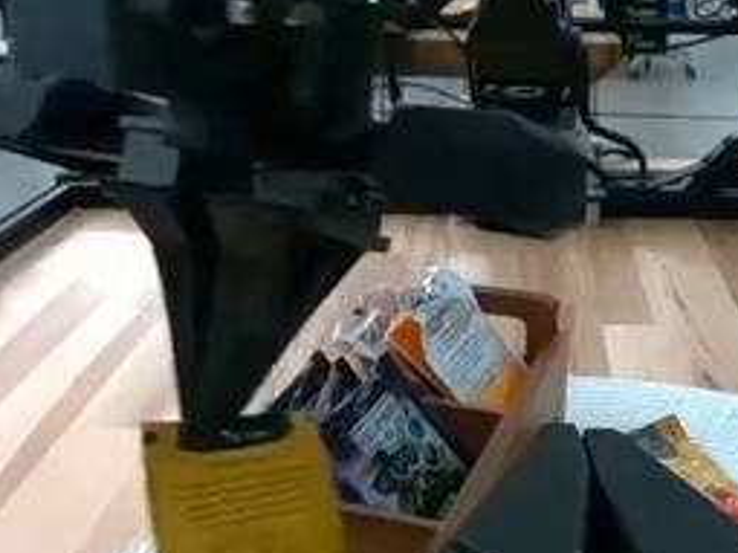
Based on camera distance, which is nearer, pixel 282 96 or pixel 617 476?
pixel 617 476

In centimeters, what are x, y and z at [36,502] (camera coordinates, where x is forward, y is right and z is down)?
(42.5, -14.1, 9.8)

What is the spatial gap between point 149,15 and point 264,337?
0.327 feet

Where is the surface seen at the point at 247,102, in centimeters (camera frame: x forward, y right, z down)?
(26.0, -3.1, -4.6)

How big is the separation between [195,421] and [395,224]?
0.487 meters

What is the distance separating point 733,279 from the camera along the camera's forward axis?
0.612m

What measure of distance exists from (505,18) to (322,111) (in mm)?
428

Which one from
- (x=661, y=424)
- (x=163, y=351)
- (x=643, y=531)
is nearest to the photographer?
(x=643, y=531)

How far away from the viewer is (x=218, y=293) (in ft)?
0.934

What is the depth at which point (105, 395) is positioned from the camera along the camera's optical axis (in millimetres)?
515

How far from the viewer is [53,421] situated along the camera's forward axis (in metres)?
0.492

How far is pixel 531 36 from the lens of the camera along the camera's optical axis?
0.661 meters

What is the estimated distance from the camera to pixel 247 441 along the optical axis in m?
0.273

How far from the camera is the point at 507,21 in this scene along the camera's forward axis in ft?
2.157

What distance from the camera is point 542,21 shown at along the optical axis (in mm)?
654

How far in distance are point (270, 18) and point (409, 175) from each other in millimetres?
56

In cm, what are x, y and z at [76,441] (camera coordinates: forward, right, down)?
(47.1, -13.8, 8.0)

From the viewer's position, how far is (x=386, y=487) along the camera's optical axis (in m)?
0.322

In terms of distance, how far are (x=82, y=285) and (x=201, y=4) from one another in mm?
460

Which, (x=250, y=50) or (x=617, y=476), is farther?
(x=250, y=50)

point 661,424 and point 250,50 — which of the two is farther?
point 661,424

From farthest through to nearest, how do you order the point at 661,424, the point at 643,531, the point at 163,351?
the point at 163,351
the point at 661,424
the point at 643,531

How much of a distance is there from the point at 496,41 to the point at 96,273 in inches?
12.72
